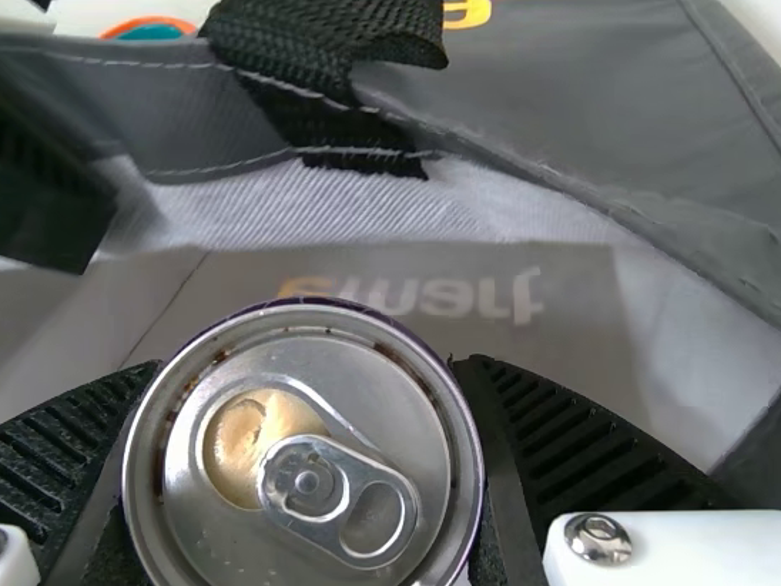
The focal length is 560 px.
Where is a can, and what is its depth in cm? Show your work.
Location: (305, 476)
Edge pixels: (143, 562), (463, 402)
Size in the image = sqrt((463 - 143)**2 + (562 - 402)**2) = 358 px
True size ~ 5.4 cm
Depth = focal length * true size / size in the image = 560 * 5.4 / 358 = 8.4 cm
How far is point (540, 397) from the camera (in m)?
0.100
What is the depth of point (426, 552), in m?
0.085
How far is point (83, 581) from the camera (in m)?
0.069
